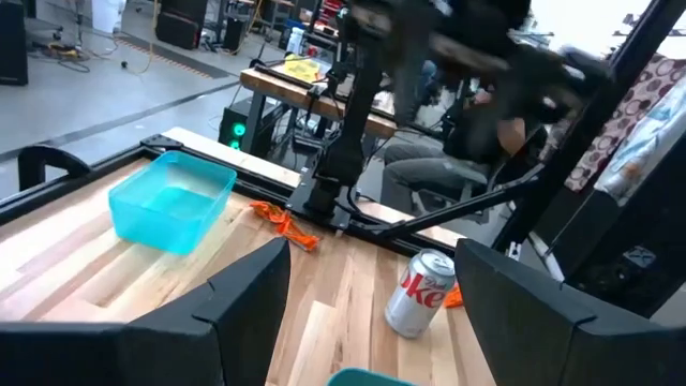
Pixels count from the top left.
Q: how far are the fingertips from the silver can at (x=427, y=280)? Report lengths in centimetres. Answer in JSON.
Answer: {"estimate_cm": 38.0}
